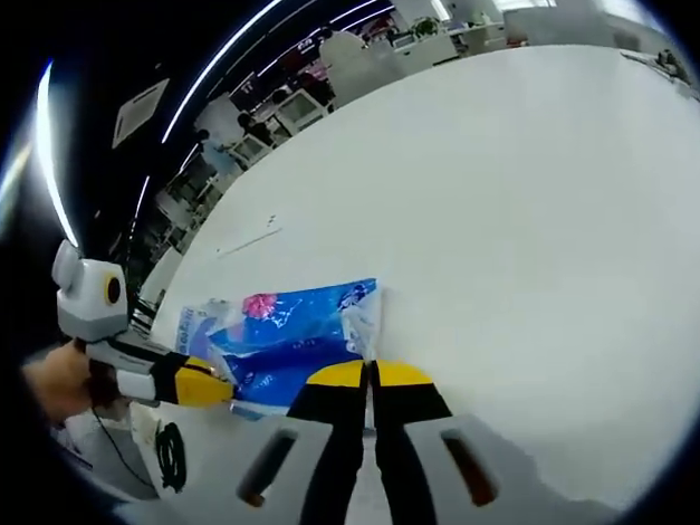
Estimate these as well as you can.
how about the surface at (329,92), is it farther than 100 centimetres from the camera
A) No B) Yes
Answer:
B) Yes
